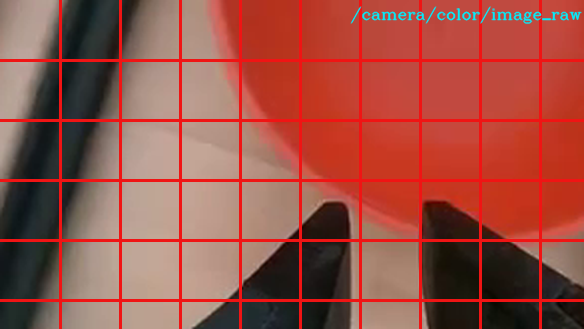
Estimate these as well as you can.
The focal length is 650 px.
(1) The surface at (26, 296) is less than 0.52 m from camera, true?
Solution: yes
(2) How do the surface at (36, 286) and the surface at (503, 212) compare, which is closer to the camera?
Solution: surface at (503, 212)
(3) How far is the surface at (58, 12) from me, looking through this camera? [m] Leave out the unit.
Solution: 0.217
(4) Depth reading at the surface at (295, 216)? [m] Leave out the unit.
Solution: 0.235
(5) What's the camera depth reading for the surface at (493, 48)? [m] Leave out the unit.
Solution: 0.208
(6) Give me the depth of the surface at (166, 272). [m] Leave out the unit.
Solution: 0.236
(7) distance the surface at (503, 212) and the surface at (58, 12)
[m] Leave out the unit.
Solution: 0.156
